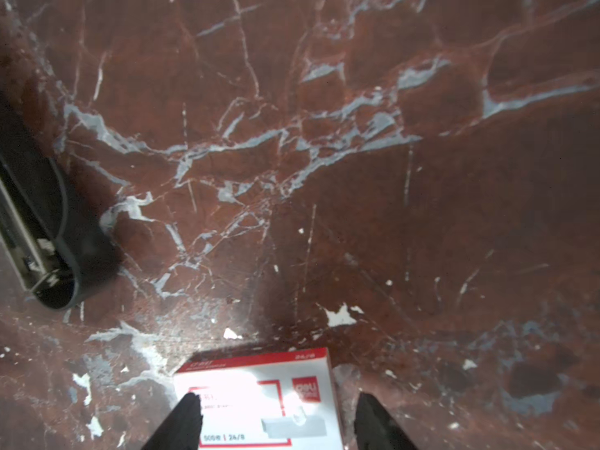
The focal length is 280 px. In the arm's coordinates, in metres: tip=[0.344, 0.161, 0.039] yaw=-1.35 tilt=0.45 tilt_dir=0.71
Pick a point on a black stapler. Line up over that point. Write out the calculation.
Black stapler: at (62, 255)
Spot straight below the gripper: (281, 378)
Offset right in the picture ≈ -0.087 m
Offset up in the picture ≈ 0.046 m
Picture right, in the arm's axes = (cos(yaw), sin(yaw)) = (cos(-1.35), sin(-1.35)) = (0.219, -0.976)
Picture up, in the arm's axes = (-sin(yaw), cos(yaw)) = (0.976, 0.219)
Move = offset right × picture right + offset up × picture up = -0.087 × (0.219, -0.976) + 0.046 × (0.976, 0.219) = (0.026, 0.095) m
Target = tip + move = (0.344, 0.161) + (0.026, 0.095) = (0.370, 0.256) m
Distance to move = √(0.026² + 0.095²) = 0.098 m
Lined up to begin with (within 0.02 m)? 0.098 ≥ 0.02, so no
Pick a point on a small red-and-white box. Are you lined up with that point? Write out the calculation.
Small red-and-white box: at (267, 396)
Spot straight below the gripper: (281, 378)
Offset right in the picture ≈ -0.007 m
Offset up in the picture ≈ -0.008 m
Picture right, in the arm's axes = (cos(yaw), sin(yaw)) = (cos(-1.35), sin(-1.35)) = (0.219, -0.976)
Picture up, in the arm's axes = (-sin(yaw), cos(yaw)) = (0.976, 0.219)
Move = offset right × picture right + offset up × picture up = -0.007 × (0.219, -0.976) + (-0.008) × (0.976, 0.219) = (-0.009, 0.005) m
Target = tip + move = (0.344, 0.161) + (-0.009, 0.005) = (0.335, 0.166) m
Distance to move = √((-0.009)² + 0.005²) = 0.010 m
Lined up (within 0.02 m)? 0.010 < 0.02, so yes
